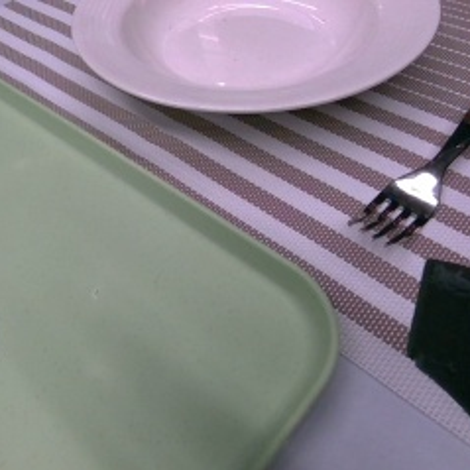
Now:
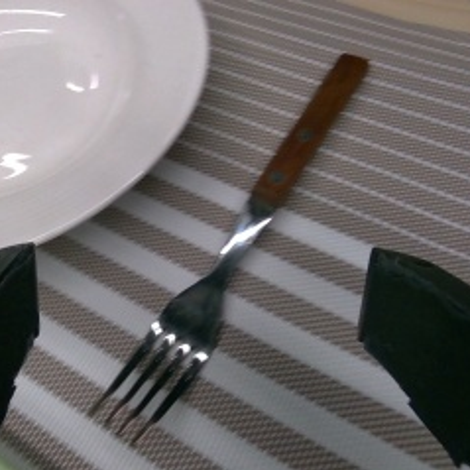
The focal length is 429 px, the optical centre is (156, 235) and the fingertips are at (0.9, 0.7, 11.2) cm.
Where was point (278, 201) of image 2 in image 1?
out of view
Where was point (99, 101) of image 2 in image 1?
[325, 53]
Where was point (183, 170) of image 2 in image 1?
[396, 103]
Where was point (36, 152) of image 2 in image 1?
[271, 74]
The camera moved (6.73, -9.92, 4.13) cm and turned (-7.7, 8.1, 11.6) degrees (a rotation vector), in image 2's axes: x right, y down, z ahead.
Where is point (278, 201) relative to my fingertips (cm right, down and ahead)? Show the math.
Match in image 1: out of view, so can't triangulate
Depth ≈ 17.9 cm
Right of the camera = (x − centre x) × depth / focal length = (278 − 156) × 17.9 / 429 = 5.1 cm
Down from the camera = (y − centre y) × depth / focal length = (201 − 235) × 17.9 / 429 = -1.4 cm
From the fingertips = (right, down, depth) − fingertips = (5.1, -1.4, 17.9) − (0.9, 0.7, 11.2) = (4.2, -2.1, 6.7) cm
Between the fingers? no
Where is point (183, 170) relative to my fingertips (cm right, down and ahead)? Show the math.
Match in image 1: (396, 103)
Lens distortion: small
With the camera's turn undone = (396, 103) rotated by (7.7, -8.1, -11.6) degrees = (297, 7)
Parallax in y = 7 − 170 = -163 px
Pixels from centre = 7 − 235 = -228 px
Depth = (focal length × move down − pixels from centre × move ahead) / parallax = (429 × (-9.92) − (-228) × 4.13) / (-163) = (-4255.68 − (-941.64)) / (-163) = -3314.04 / (-163) = 20.3 cm
Right of the camera = (x − centre x) × depth / focal length = (183 − 156) × 20.3 / 429 = 1.3 cm
Down from the camera = (y − centre y) × depth / focal length = (170 − 235) × 20.3 / 429 = -3.1 cm
From the fingertips = (right, down, depth) − fingertips = (1.3, -3.1, 20.3) − (0.9, 0.7, 11.2) = (0.4, -3.8, 9.1) cm
Between the fingers? no
